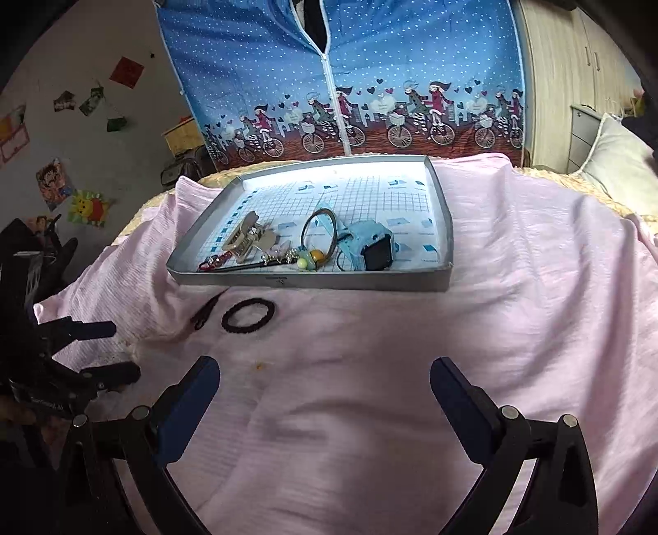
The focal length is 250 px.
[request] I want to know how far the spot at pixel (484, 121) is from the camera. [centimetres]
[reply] 65.9
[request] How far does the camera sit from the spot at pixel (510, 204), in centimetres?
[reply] 22.1
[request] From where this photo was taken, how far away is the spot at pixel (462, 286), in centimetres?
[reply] 20.7
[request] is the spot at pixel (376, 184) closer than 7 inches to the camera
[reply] No.
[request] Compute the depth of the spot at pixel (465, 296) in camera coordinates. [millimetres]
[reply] 197
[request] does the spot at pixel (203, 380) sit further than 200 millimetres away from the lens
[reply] No.
